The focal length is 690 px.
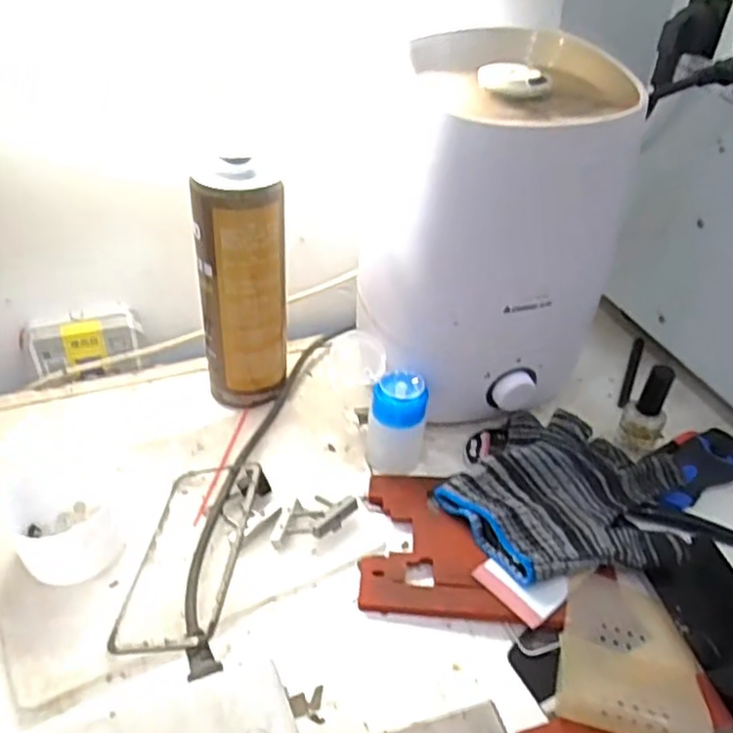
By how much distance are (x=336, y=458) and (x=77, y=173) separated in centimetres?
29.6

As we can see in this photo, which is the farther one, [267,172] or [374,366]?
[374,366]

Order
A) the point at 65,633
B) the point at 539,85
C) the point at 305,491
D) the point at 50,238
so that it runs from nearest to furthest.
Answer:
1. the point at 65,633
2. the point at 539,85
3. the point at 305,491
4. the point at 50,238

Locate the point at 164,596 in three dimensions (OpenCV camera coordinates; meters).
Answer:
(-0.124, 0.142, 0.426)

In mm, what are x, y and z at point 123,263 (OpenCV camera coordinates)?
(-202, -86, 576)

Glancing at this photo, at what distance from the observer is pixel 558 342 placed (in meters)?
0.53

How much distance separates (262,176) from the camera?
0.46 m

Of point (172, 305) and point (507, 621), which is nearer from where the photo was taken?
point (507, 621)

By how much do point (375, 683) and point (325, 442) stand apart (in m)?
0.19

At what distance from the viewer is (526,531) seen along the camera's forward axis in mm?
467

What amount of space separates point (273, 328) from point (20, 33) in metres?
0.27

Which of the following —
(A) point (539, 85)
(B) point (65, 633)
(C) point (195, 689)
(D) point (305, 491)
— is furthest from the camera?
(D) point (305, 491)

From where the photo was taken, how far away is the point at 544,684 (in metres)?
0.41

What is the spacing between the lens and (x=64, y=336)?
56.0 cm

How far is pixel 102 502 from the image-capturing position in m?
0.47

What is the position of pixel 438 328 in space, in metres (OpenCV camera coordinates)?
(0.051, -0.027, 0.494)

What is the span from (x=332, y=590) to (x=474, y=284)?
224mm

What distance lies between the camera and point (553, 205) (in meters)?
0.44

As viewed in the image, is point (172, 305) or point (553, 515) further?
point (172, 305)

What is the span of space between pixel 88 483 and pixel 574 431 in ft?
1.15

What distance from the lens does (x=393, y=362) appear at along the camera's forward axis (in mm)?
526

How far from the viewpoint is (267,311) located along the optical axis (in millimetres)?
529

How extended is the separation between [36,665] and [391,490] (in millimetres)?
246
